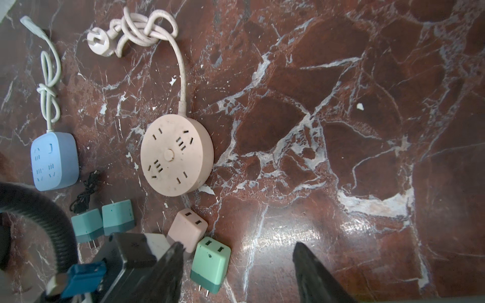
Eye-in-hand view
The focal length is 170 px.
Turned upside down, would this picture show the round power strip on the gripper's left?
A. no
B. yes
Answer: A
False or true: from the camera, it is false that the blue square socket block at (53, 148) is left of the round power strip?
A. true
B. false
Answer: B
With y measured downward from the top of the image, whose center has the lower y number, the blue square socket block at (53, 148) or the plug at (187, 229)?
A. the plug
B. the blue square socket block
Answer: B
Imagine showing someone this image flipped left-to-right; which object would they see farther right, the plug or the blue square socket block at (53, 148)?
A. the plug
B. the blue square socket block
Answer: B
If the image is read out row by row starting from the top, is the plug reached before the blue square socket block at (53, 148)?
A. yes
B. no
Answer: B
